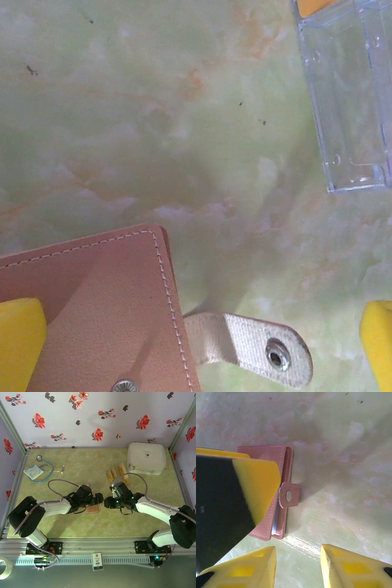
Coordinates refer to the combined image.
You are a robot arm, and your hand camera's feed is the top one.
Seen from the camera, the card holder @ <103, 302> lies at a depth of 10.3 centimetres.
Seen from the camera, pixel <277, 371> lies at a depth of 10.7 centimetres.
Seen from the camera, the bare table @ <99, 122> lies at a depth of 11.9 centimetres.
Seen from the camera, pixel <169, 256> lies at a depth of 12.6 centimetres.
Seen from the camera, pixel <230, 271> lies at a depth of 14.8 centimetres.
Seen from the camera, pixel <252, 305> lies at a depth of 15.4 centimetres.
